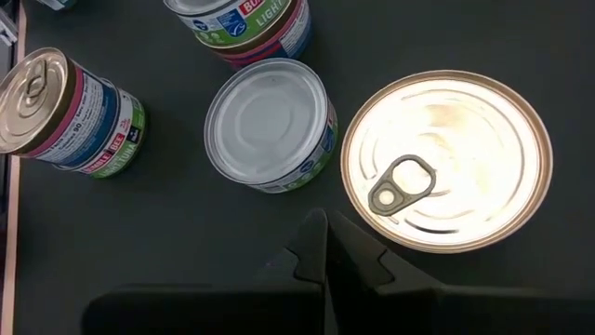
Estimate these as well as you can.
[request] Checking: how far is the surface at column 481, row 236 from my camera right now in centimeters? Round it.
[reply] about 12 cm
[request] Depth order question: does the surface at column 156, row 42 come after the surface at column 426, row 60 going away from the camera? Return a boolean.
[reply] true
[request] Work out whether the surface at column 141, row 87 or the surface at column 237, row 233 is the more distant one.
[reply] the surface at column 141, row 87
[request] So how far away from us is the surface at column 138, row 87 in this picture in centimeters? Round it.
[reply] about 30 cm
